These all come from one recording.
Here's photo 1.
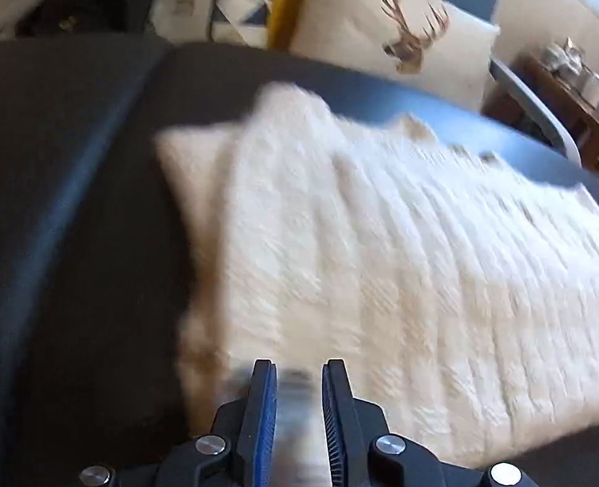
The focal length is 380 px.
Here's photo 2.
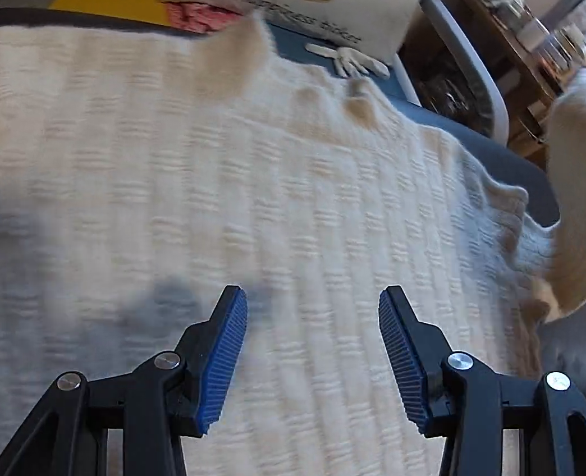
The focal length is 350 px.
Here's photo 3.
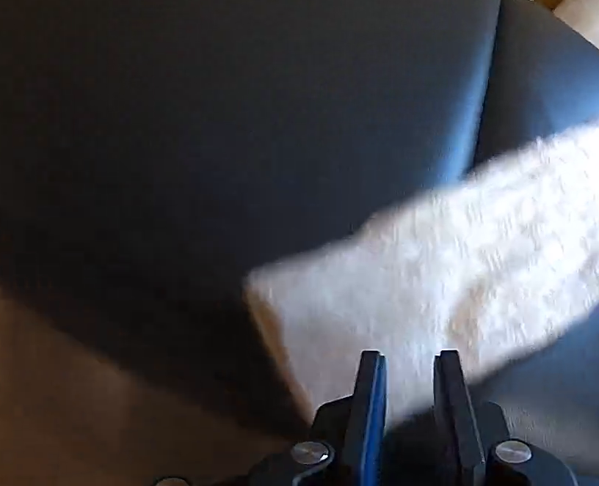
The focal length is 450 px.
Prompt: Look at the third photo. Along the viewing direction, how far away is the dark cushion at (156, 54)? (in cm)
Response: 26.7 cm.

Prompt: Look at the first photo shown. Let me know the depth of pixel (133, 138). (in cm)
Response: 24.0 cm.

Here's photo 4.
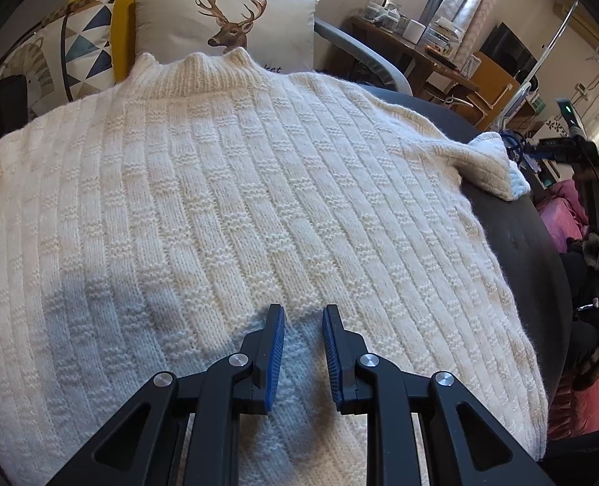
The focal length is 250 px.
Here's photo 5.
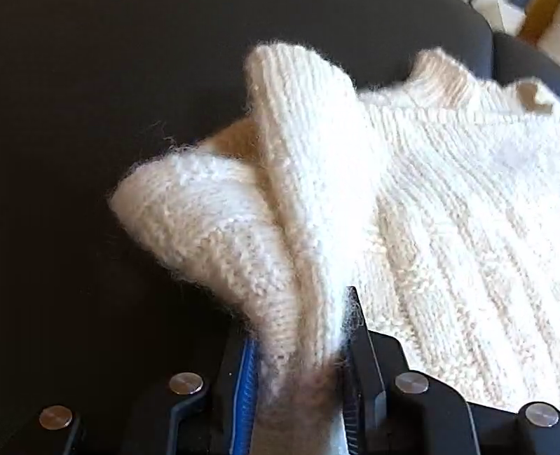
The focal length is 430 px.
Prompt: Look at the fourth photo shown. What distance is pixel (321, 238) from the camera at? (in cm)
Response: 14.3 cm.

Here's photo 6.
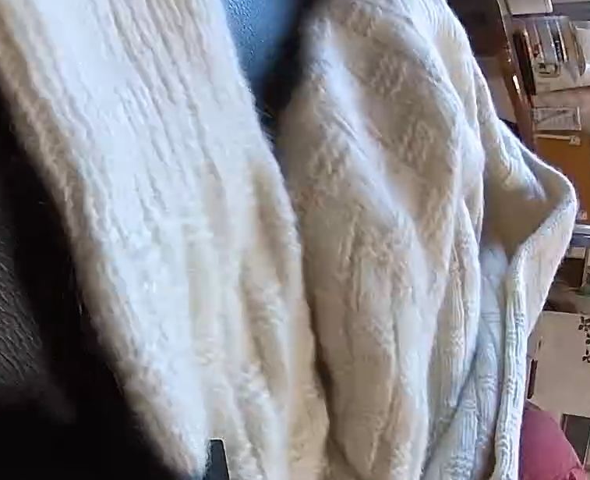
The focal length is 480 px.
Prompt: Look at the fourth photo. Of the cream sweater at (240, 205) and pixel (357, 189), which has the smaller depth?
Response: The cream sweater at (240, 205).

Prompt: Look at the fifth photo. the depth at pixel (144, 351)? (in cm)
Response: 14.9 cm.

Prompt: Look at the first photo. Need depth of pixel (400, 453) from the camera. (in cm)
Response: 6.9 cm.

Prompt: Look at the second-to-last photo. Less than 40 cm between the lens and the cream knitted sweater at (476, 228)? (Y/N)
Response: Y.

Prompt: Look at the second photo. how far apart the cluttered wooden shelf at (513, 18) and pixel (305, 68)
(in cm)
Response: 109.9 cm.

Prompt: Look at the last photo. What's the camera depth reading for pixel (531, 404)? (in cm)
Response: 160.6 cm.

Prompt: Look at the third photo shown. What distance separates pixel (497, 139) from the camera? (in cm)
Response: 30.6 cm.

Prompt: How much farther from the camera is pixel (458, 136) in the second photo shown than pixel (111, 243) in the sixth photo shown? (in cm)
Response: 25.9 cm.

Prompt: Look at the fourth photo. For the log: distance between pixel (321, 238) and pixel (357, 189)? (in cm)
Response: 5.4 cm.

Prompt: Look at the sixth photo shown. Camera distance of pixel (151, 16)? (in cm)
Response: 11.6 cm.

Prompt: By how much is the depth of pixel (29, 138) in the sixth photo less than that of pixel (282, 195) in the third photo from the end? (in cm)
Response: 6.5 cm.

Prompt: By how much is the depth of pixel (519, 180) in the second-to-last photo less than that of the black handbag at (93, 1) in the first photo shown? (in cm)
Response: 32.9 cm.

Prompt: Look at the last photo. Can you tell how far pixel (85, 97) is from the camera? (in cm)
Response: 9.6 cm.

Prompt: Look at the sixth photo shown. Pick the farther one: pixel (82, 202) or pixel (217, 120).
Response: Pixel (217, 120).

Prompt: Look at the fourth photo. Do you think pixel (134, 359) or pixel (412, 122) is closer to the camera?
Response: Pixel (134, 359).

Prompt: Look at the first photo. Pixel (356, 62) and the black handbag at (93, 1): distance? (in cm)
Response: 54.5 cm.

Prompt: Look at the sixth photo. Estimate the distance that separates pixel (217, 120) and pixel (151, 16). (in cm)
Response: 3.5 cm.

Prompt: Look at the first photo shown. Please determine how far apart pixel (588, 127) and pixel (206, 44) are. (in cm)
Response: 111.5 cm.

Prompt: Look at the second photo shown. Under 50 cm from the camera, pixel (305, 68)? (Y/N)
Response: Y.

